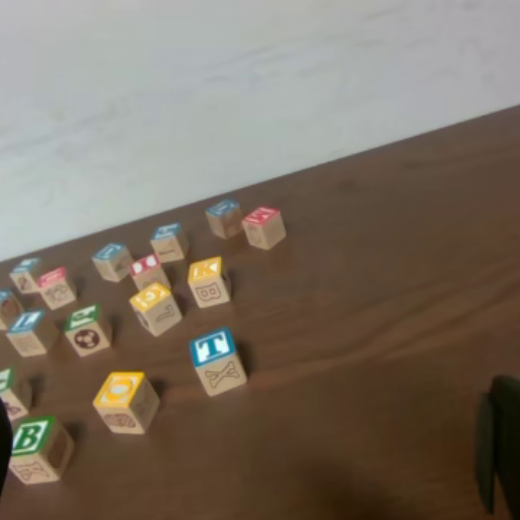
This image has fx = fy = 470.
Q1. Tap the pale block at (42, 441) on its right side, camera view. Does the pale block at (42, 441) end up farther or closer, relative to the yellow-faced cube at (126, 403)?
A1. Farther

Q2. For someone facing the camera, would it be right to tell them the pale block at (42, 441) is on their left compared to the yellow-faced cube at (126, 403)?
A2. No

